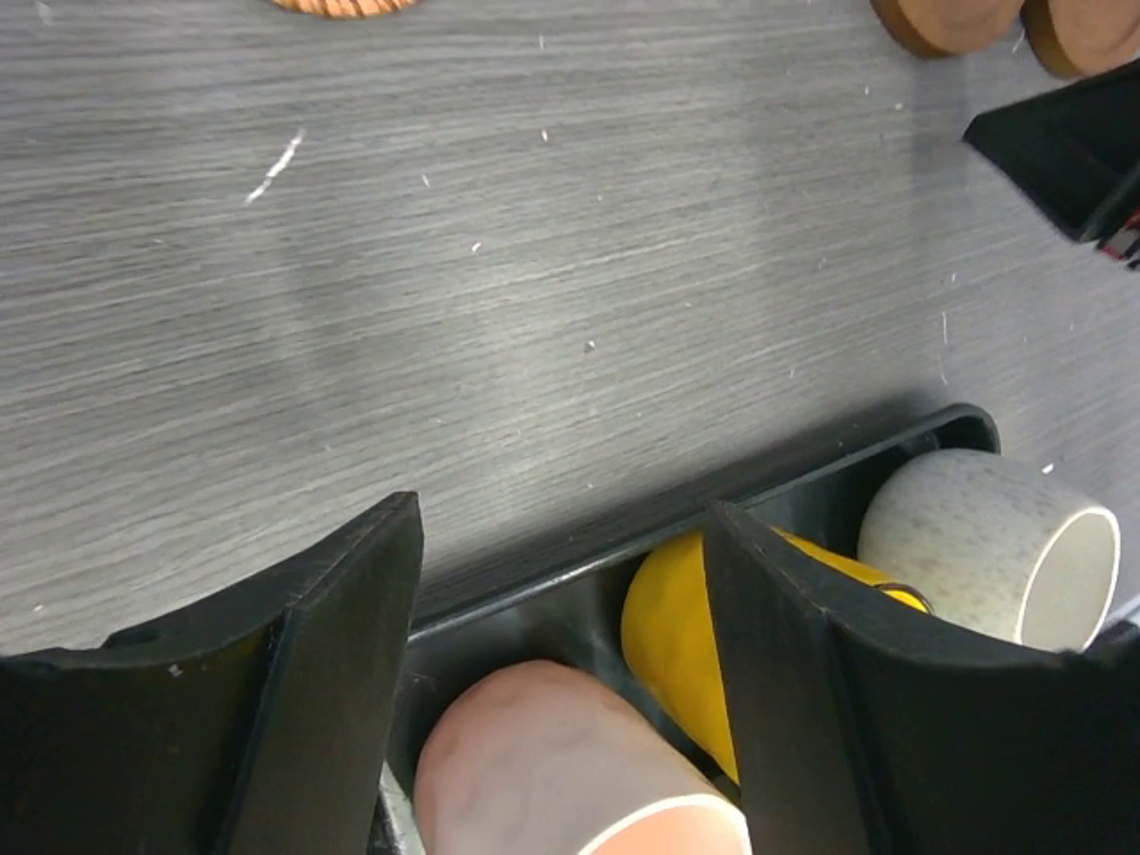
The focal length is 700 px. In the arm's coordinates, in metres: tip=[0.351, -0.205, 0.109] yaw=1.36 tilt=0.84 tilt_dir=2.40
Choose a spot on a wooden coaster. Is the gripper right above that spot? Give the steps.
Wooden coaster: pixel (1078, 36)
Spot straight below the gripper: (426, 437)
Offset right in the image ≈ 0.318 m
Offset up in the image ≈ 0.172 m
Image right, in the arm's axes = (cos(yaw), sin(yaw)) = (cos(1.36), sin(1.36)) = (0.209, 0.978)
Image up, in the arm's axes = (-sin(yaw), cos(yaw)) = (-0.978, 0.209)
Move = offset right × image right + offset up × image up = 0.318 × (0.209, 0.978) + 0.172 × (-0.978, 0.209) = (-0.102, 0.347) m
New position = tip + move = (0.351, -0.205) + (-0.102, 0.347) = (0.249, 0.142) m
Length of the move = √((-0.102)² + 0.347²) = 0.362 m
Lined up (within 0.02 m)? 0.362 ≥ 0.02, so no
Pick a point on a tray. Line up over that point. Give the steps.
Tray: pixel (563, 615)
Spot straight below the gripper: (426, 437)
Offset right in the image ≈ 0.054 m
Offset up in the image ≈ -0.074 m
Image right, in the arm's axes = (cos(yaw), sin(yaw)) = (cos(1.36), sin(1.36)) = (0.209, 0.978)
Image up, in the arm's axes = (-sin(yaw), cos(yaw)) = (-0.978, 0.209)
Move = offset right × image right + offset up × image up = 0.054 × (0.209, 0.978) + (-0.074) × (-0.978, 0.209) = (0.084, 0.037) m
New position = tip + move = (0.351, -0.205) + (0.084, 0.037) = (0.435, -0.168) m
Length of the move = √(0.084² + 0.037²) = 0.092 m
Lined up already (within 0.02 m)? 0.092 ≥ 0.02, so no
